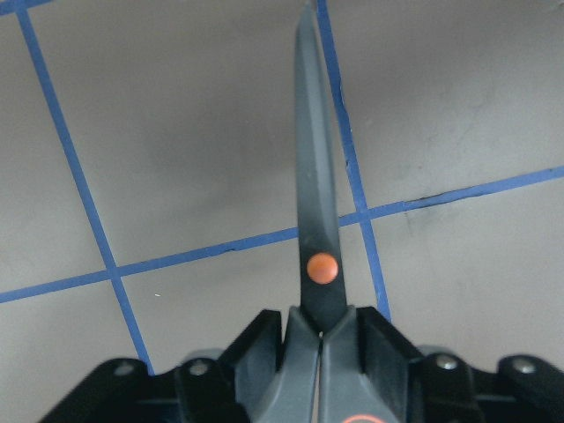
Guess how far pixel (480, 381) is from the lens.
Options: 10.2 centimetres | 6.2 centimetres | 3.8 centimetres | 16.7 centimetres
10.2 centimetres
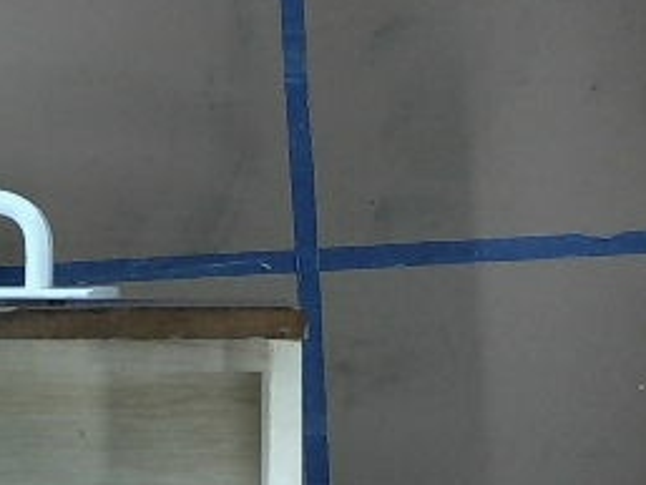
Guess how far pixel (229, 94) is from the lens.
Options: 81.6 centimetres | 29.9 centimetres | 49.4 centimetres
49.4 centimetres
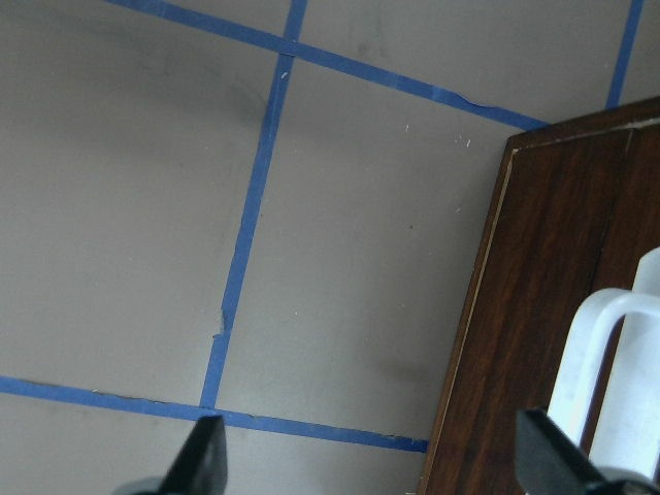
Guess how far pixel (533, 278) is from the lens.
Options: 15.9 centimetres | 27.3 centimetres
27.3 centimetres
